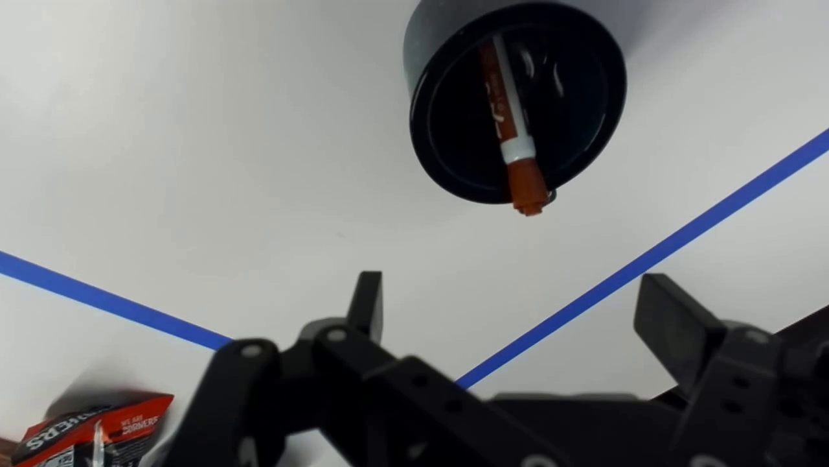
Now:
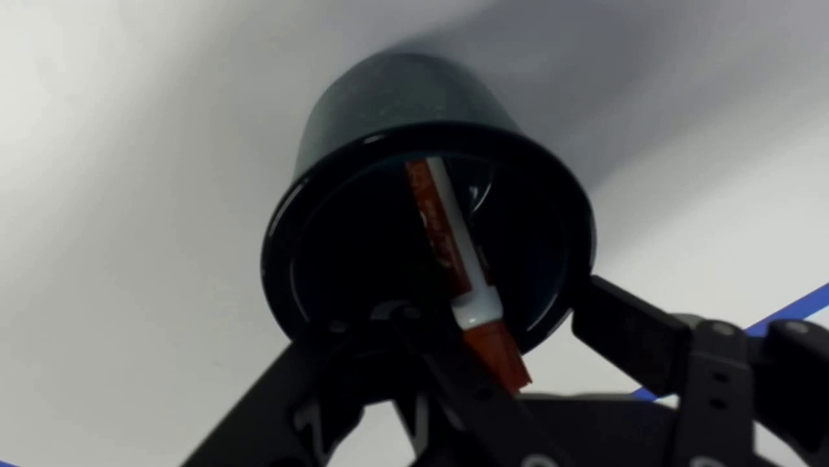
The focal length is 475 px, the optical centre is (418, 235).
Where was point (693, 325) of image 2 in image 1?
on the gripper
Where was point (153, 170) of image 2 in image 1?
[294, 79]
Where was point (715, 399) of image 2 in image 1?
on the gripper
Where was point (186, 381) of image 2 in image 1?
[316, 249]
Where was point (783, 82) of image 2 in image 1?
out of view
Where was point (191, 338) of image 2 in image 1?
[319, 213]
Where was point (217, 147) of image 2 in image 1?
[338, 56]
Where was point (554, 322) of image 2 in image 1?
[596, 148]
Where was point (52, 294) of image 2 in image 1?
[224, 184]
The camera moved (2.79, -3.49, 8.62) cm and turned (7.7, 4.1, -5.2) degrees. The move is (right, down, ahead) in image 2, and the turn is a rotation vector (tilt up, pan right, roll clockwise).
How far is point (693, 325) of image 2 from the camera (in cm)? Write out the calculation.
Same point in image 1: it moves with the camera, so can't triangulate
Depth ~ 12.6 cm
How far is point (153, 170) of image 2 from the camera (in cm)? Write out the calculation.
Same point in image 1: (294, 79)
Lens distortion: small
With the camera's turn undone = (294, 79) rotated by (-7.7, -4.1, 5.2) degrees = (274, 133)
Disparity in x = 274 - 153 = 121 px
Pixels from centre = 274 - 418 = -144 px
Depth = (focal length * move right - pixels from centre * move ahead) / disparity = (475 * 2.79 - (-144) * 8.62) / 121 = (1325.25 - (-1241.28)) / 121 = 2566.53 / 121 = 21.2 cm
